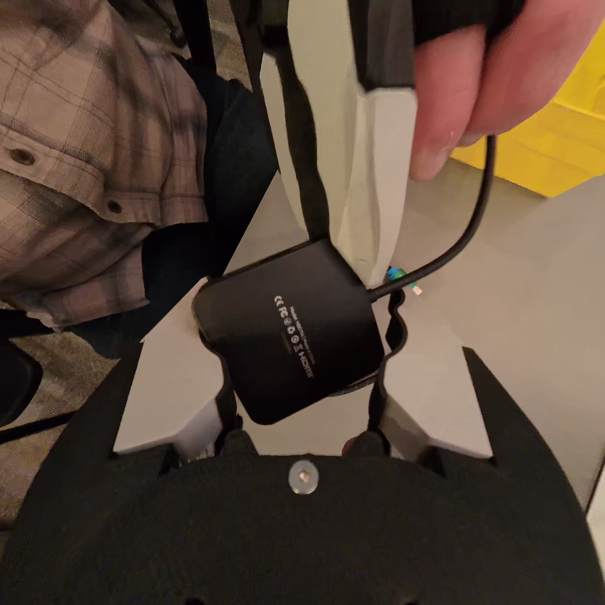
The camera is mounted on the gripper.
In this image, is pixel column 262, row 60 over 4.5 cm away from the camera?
yes
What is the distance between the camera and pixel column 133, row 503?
about 4.6 cm
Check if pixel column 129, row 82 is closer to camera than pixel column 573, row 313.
yes
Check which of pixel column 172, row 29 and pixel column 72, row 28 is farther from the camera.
pixel column 172, row 29
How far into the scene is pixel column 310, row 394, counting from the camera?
about 9.7 cm
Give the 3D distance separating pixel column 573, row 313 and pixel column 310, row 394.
about 35.3 cm
